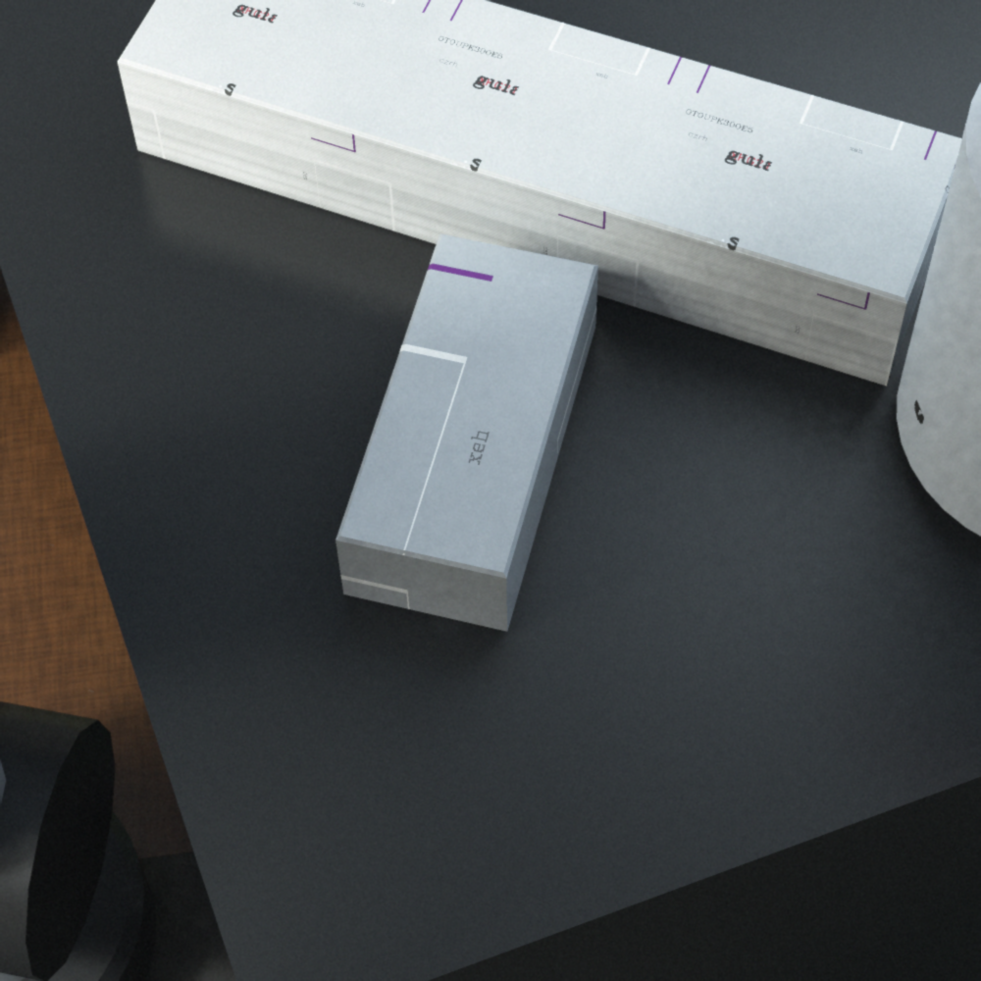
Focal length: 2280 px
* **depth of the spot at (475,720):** 48.5cm
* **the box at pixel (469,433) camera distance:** 49.2cm
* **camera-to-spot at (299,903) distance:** 46.5cm
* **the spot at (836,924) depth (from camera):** 52.8cm
